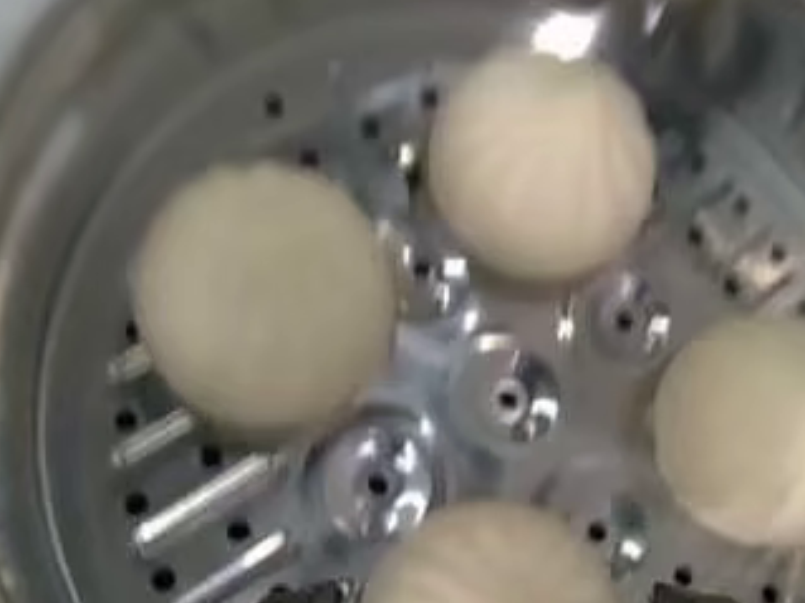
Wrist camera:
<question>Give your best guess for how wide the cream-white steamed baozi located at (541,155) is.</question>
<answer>70 millimeters</answer>
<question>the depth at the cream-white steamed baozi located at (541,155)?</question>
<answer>247 millimeters</answer>
